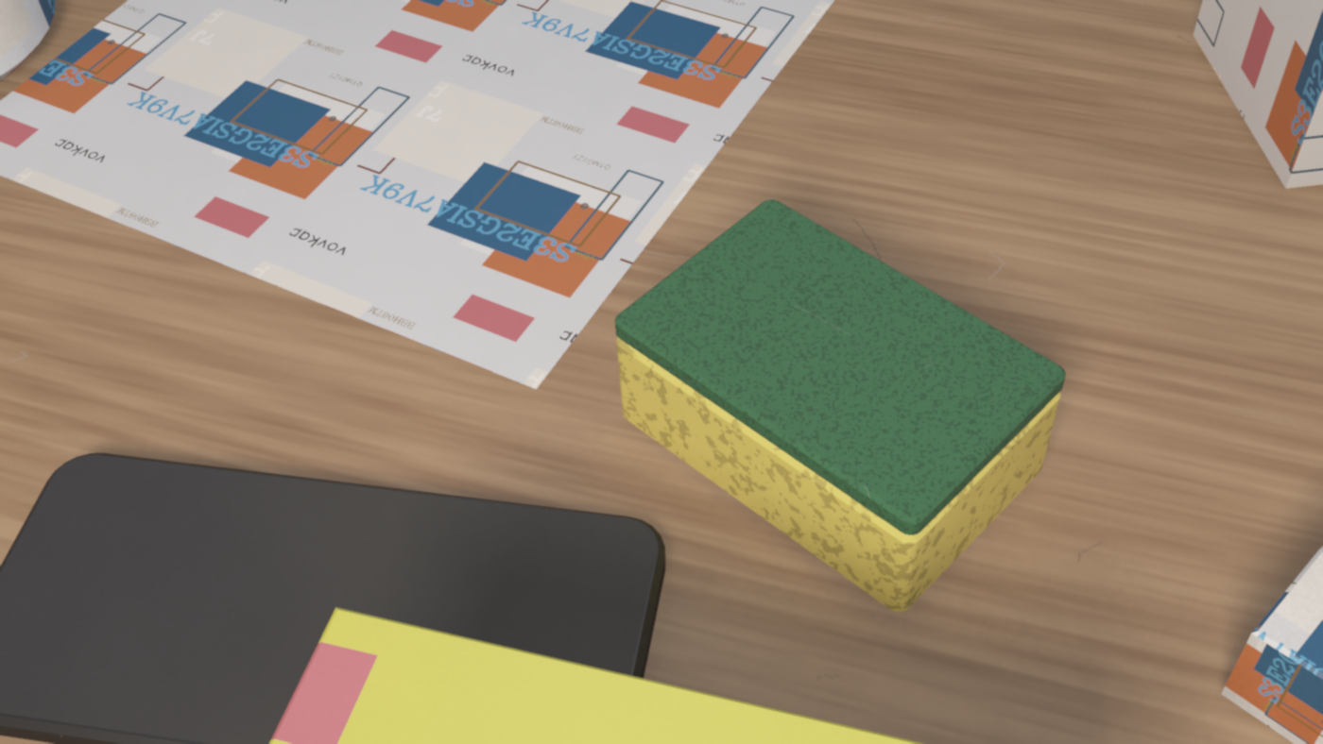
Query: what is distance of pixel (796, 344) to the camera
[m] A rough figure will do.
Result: 0.34 meters
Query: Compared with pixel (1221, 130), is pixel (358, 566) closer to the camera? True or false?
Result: true
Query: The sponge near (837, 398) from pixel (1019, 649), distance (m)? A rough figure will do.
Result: 0.07 meters
